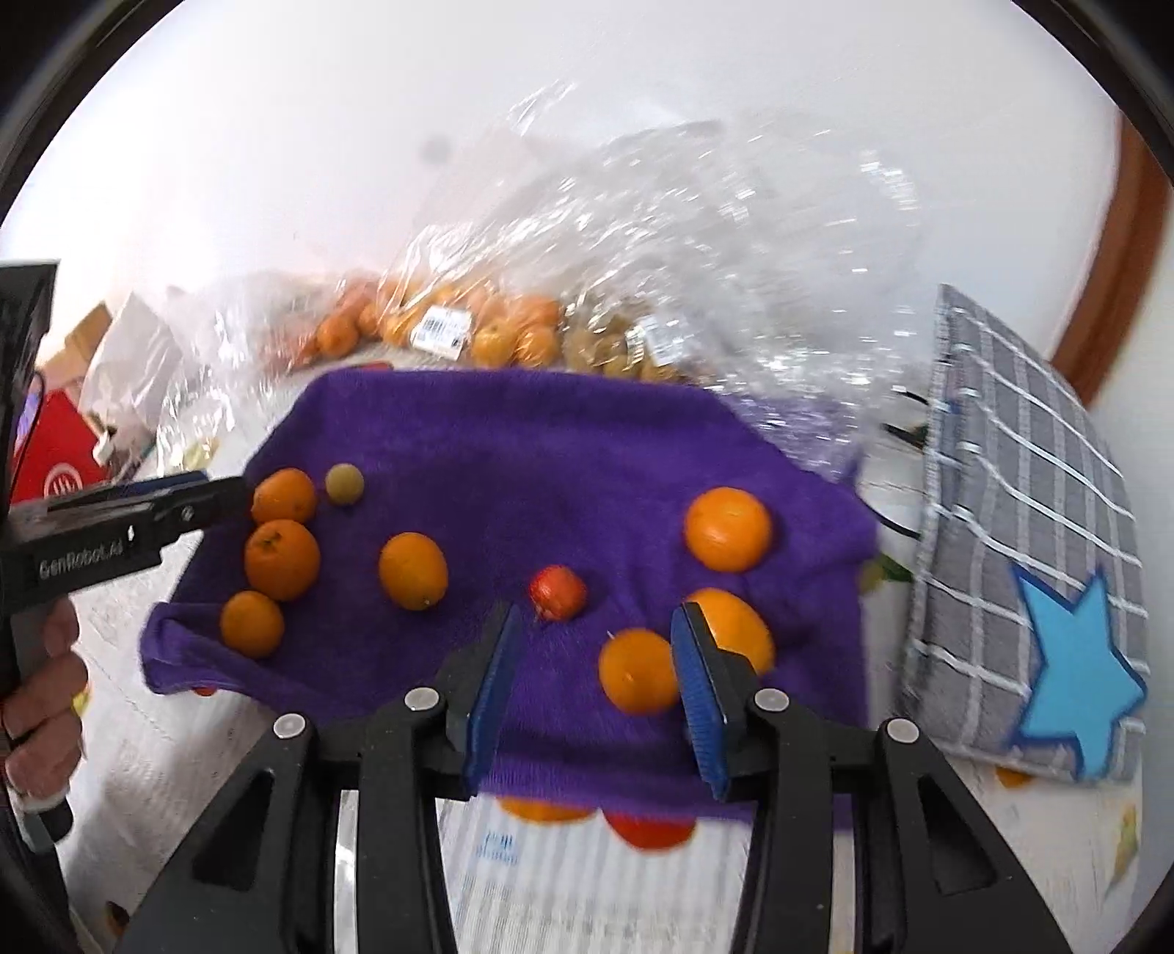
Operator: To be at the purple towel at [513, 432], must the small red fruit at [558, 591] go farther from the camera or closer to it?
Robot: Farther.
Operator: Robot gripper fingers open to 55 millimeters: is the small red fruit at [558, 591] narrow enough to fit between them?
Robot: Yep.
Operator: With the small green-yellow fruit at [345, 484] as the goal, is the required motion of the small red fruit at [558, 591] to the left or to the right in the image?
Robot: Left.
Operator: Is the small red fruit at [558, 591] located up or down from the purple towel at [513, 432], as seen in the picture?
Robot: Down.
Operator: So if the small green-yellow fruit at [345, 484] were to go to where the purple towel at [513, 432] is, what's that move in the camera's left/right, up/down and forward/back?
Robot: Right by 91 millimeters, up by 32 millimeters, forward by 44 millimeters.
